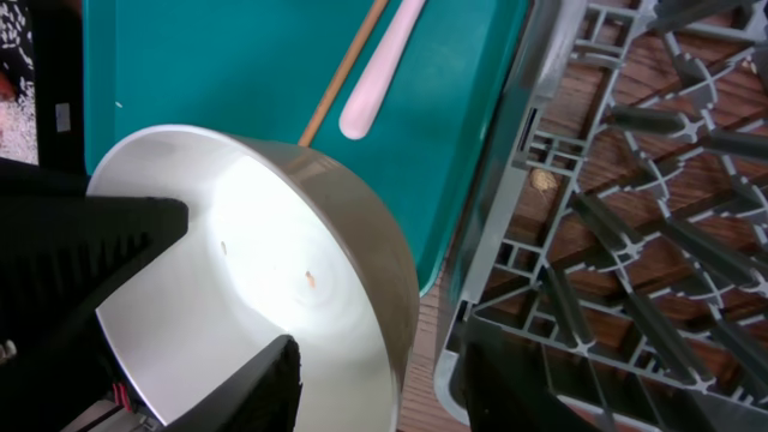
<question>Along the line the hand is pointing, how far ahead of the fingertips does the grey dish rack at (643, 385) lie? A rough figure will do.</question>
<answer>Around 112 millimeters forward.</answer>
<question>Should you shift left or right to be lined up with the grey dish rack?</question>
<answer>From what I can see, right.</answer>
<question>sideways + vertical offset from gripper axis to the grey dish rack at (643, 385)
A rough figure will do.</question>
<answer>It's 171 millimeters right and 136 millimeters down.</answer>
